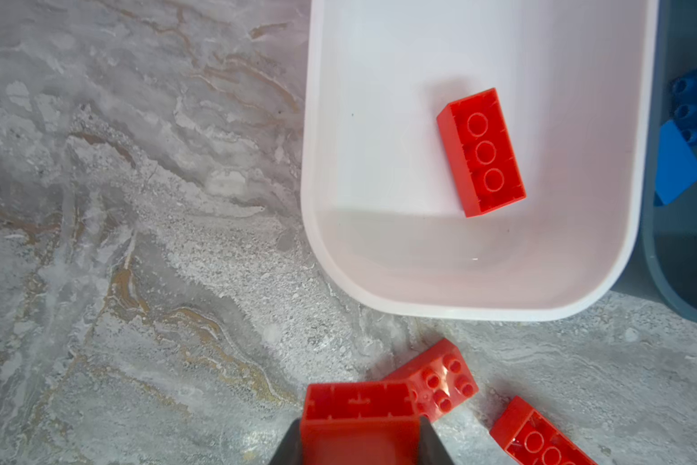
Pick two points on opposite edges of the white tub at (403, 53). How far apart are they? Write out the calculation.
Real size ≈ 16.2 cm
Edges: (304, 142), (644, 161)
Size in the image = √((644 - 304)² + (161 - 142)²) = 341 px
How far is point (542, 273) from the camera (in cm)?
17.8
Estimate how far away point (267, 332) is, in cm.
19.5
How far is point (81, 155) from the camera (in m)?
0.180
